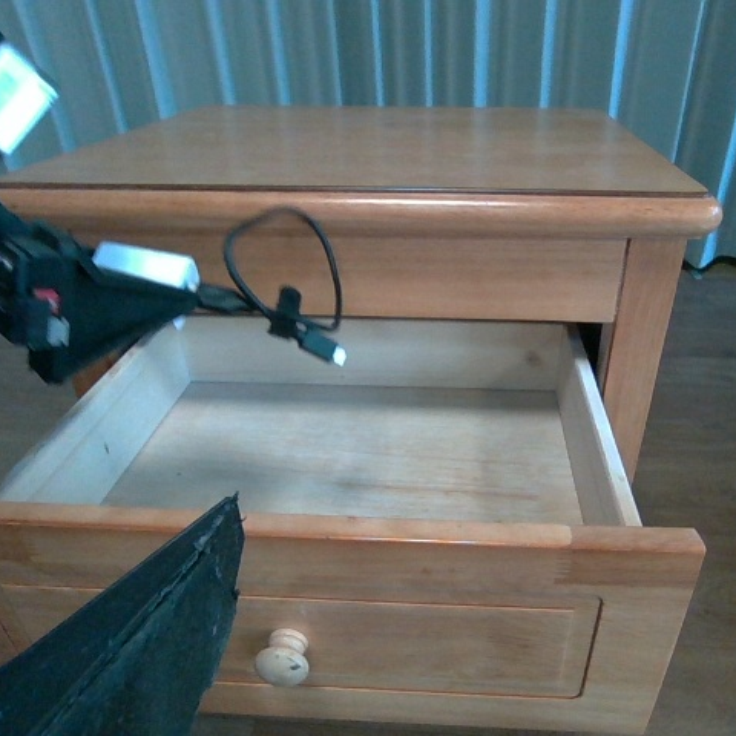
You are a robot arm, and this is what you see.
1. what in-plane offset gets the end effector aligned with the round pale knob in the wrist cam view
(Unit: cm) Number only. Use signs: + is right and up.
-7.7, -18.4
2. my fingertips and the drawer located at (463, 563), less than 20 centimeters apart? Reply YES or NO.
YES
3. What's the approach-axis offset to the round pale knob from the fingertips in cm? Number only.
9.7
